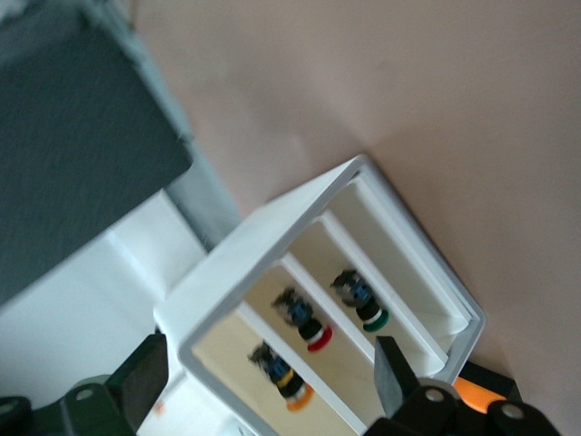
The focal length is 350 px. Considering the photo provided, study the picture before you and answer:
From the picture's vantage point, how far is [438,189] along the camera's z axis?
376mm

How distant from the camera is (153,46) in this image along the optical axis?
0.600 metres

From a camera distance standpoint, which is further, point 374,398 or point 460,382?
point 460,382

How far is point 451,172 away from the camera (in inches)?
13.77

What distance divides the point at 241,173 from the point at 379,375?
23.36 inches

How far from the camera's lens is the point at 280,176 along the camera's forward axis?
0.594 metres

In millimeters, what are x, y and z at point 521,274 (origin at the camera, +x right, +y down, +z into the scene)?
(245, 57, 374)

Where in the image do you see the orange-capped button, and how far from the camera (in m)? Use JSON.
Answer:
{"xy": [286, 385], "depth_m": 0.375}

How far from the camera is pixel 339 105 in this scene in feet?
1.295

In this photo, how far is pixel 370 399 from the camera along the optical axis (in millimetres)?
422

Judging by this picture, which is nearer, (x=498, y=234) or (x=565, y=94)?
(x=565, y=94)

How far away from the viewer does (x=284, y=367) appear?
372 millimetres

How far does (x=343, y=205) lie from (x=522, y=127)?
0.204 metres

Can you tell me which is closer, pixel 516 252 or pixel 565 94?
pixel 565 94

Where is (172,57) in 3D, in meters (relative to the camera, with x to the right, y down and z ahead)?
(-0.202, -0.273, 0.581)

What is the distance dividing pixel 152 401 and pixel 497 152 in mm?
313

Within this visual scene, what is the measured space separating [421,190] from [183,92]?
46.3cm

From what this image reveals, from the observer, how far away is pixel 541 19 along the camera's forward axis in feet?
0.736
